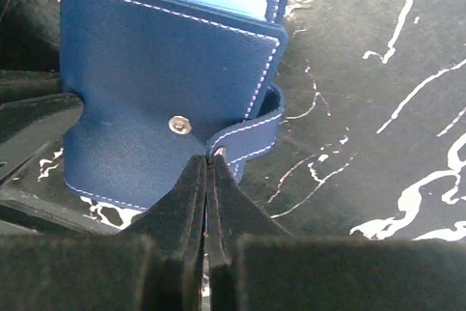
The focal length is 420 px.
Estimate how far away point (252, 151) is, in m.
0.16
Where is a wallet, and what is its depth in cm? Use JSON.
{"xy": [176, 37], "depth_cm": 13.7}
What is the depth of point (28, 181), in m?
0.21
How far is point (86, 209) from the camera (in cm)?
22.0
